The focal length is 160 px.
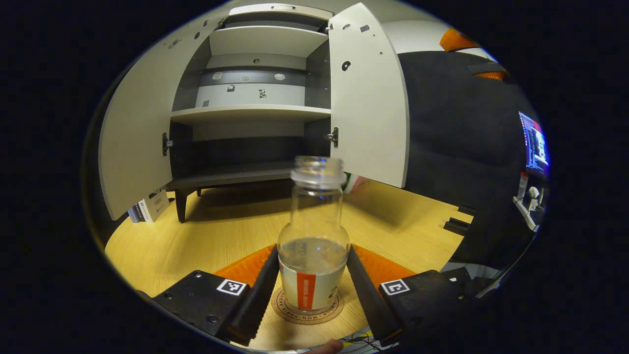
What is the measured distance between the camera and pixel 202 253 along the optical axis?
0.222 meters

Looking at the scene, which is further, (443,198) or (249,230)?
(443,198)

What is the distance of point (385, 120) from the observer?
0.263 meters

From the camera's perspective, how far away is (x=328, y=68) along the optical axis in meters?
0.418

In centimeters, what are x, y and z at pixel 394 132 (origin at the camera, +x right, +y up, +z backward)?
(14.8, 9.9, -24.9)

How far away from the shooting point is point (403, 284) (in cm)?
6.0

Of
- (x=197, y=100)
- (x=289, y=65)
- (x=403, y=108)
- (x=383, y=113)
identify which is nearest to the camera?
(x=403, y=108)

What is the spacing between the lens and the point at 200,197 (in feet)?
1.643

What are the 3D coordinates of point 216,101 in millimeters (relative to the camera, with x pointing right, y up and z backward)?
(-391, 357, -469)

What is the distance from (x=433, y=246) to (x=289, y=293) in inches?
12.89

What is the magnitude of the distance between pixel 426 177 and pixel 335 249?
78.6 centimetres

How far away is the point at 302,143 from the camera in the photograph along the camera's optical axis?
660 mm

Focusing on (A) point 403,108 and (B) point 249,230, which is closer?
(A) point 403,108

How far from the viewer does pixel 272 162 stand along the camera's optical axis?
0.597 m

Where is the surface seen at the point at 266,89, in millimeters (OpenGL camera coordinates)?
(-203, 440, -548)

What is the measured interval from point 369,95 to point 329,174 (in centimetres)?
29.7

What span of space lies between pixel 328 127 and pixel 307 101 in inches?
10.40

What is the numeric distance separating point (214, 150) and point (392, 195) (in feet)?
2.408

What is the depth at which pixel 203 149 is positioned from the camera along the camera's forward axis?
1.573 feet

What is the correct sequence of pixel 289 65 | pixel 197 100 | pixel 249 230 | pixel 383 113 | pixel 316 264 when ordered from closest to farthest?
pixel 316 264
pixel 383 113
pixel 249 230
pixel 197 100
pixel 289 65

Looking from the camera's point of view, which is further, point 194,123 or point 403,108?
point 194,123

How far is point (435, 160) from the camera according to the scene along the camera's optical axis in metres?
0.597

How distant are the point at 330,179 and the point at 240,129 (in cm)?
56.8
